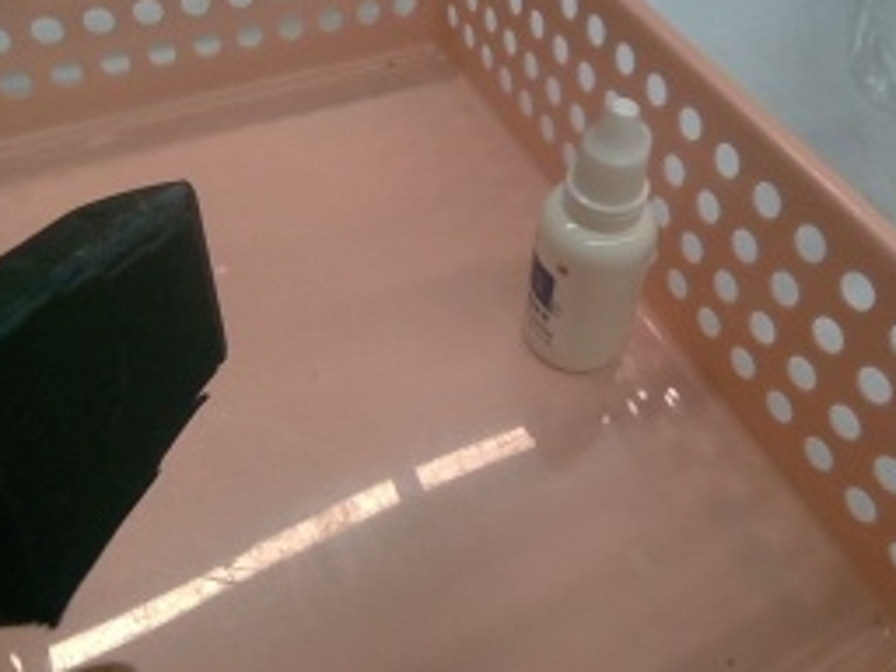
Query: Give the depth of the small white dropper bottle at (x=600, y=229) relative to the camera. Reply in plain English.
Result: The small white dropper bottle at (x=600, y=229) lies at roughly 18.1cm from the camera.
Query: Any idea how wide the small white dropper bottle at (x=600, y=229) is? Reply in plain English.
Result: The span of the small white dropper bottle at (x=600, y=229) from edge to edge is 2.8cm.
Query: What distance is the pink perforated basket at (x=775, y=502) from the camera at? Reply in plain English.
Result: The pink perforated basket at (x=775, y=502) is at a depth of 20.0cm.
